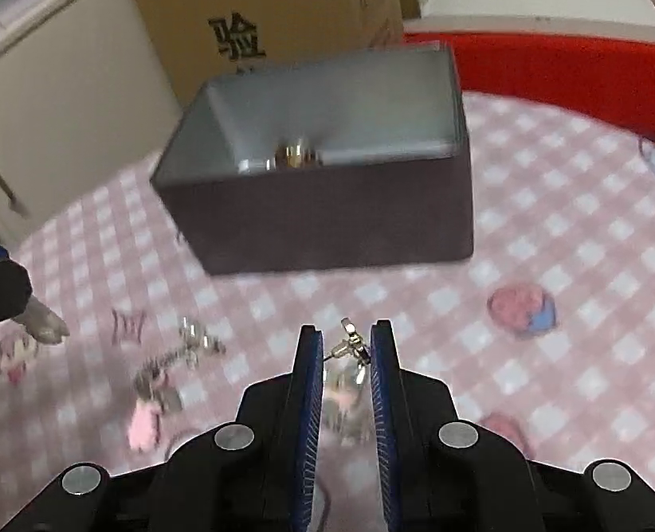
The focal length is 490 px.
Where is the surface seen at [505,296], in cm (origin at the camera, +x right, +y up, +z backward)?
(8.0, -1.5, -21.4)

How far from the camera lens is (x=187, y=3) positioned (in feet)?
2.688

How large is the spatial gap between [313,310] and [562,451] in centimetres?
13.0

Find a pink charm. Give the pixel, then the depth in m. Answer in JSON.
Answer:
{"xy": [143, 428], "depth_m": 0.210}

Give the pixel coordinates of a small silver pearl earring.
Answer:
[348, 352]

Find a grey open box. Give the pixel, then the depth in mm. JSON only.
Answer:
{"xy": [335, 221], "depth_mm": 217}

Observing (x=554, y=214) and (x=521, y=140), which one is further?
(x=521, y=140)

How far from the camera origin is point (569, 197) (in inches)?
9.42

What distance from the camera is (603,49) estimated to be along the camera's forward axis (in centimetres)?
95.4

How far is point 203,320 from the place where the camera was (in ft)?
0.809

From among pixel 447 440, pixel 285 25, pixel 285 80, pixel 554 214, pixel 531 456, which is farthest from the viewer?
pixel 285 25

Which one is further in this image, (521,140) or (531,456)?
(521,140)

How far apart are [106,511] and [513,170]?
0.845ft

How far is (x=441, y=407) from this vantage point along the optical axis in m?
0.091

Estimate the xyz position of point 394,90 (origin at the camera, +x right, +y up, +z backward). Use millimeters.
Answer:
(38, 98, -263)

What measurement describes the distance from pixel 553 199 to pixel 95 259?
27.9 cm

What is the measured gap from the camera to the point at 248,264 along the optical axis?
0.250 m

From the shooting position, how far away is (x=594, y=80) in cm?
103.0

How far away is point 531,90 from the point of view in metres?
1.120

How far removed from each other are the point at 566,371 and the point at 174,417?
0.173 meters
